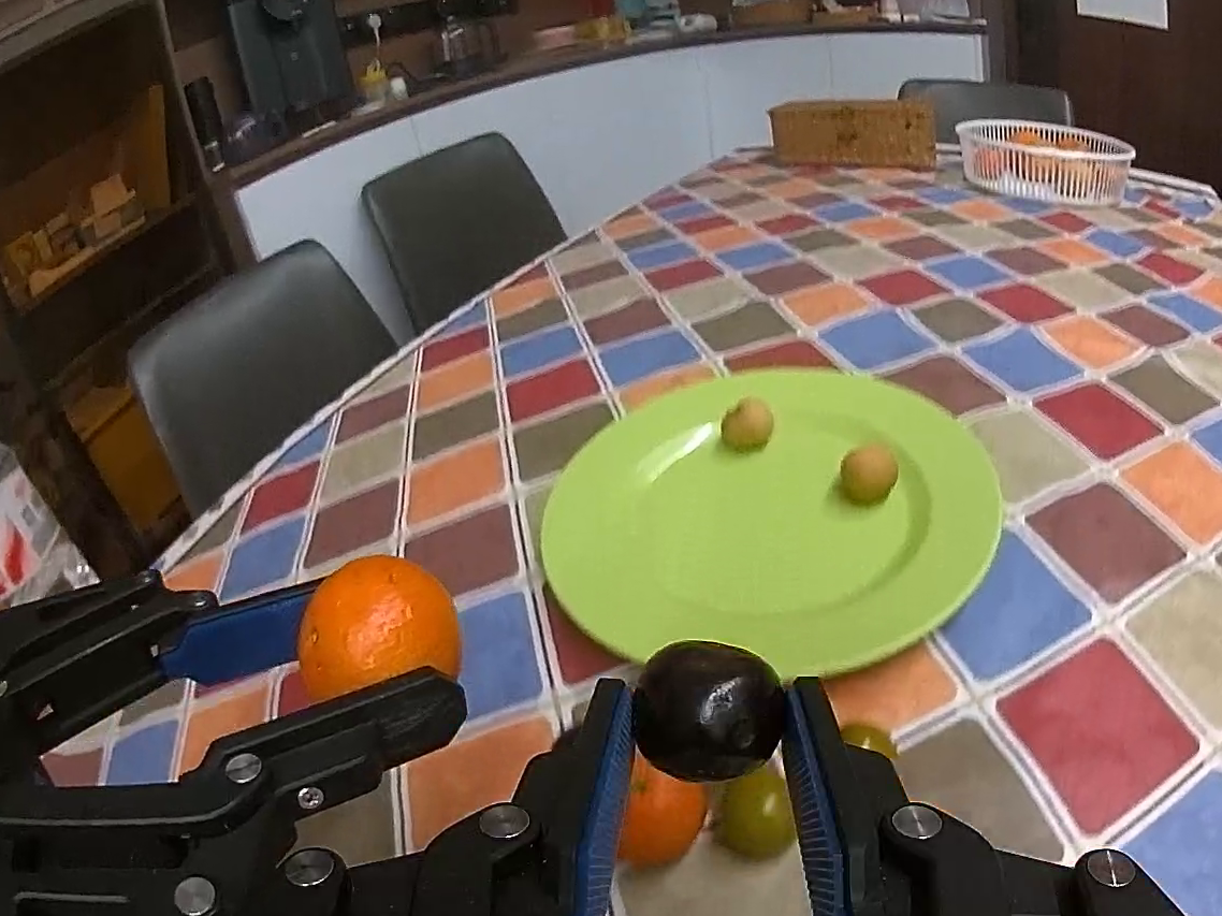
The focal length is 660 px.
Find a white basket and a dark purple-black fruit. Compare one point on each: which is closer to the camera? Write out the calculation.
White basket: pixel (1047, 169), depth ≈ 68.8 cm
Dark purple-black fruit: pixel (707, 707), depth ≈ 10.9 cm
Comparison: 10.9 < 68.8
Closer: dark purple-black fruit
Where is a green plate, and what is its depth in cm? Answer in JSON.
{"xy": [671, 537], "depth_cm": 32.4}
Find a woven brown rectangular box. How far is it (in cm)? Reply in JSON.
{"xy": [814, 130], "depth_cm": 88.9}
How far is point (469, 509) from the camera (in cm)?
37.6
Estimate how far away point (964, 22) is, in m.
1.474
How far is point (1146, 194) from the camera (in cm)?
73.4
